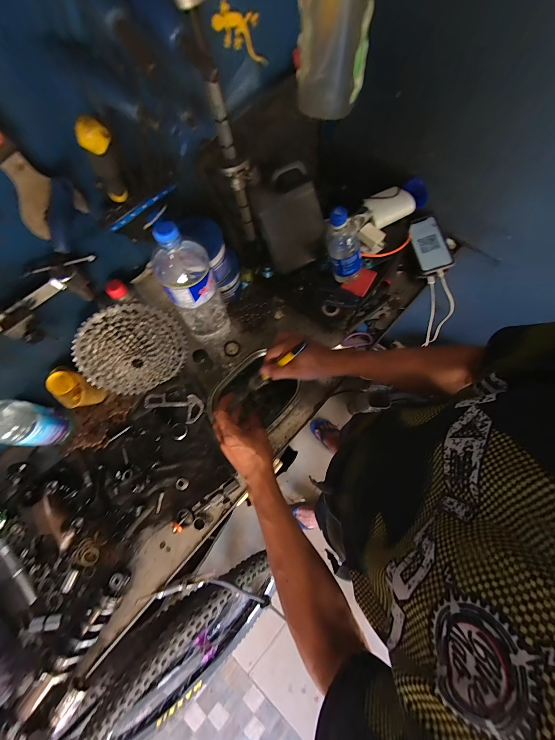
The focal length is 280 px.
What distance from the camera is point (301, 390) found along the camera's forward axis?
1.961 feet

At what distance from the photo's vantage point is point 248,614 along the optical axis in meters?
1.152

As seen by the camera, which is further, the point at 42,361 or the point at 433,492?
the point at 42,361

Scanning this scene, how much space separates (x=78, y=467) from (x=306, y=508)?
39.11 inches

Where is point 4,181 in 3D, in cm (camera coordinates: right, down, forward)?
(-30.6, -21.2, 31.6)

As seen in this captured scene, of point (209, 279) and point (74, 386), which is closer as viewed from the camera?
point (209, 279)

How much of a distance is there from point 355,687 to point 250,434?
0.299m

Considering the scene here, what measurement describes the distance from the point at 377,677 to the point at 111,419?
58.8cm

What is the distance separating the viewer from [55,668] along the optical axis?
0.431 metres

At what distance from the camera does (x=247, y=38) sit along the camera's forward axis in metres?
0.436

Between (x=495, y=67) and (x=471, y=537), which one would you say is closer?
(x=471, y=537)

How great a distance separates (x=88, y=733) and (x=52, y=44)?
1154 millimetres

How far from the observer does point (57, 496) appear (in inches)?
21.42

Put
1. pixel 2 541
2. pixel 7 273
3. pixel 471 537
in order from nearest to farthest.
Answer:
pixel 471 537
pixel 7 273
pixel 2 541

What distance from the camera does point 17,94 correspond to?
30.2 centimetres

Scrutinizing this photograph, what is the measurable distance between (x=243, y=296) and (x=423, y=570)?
60.7cm

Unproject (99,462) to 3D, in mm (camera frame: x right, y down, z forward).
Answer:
(-359, 185, 566)

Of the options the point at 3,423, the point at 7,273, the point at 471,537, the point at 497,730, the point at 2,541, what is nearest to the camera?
the point at 497,730

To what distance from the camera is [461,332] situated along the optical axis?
776 mm

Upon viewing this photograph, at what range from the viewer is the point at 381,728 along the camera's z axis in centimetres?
21.0

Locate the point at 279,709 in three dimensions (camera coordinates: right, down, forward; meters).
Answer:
(0.008, 1.319, 1.093)

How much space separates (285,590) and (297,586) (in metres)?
0.020

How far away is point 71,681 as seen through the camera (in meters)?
0.442
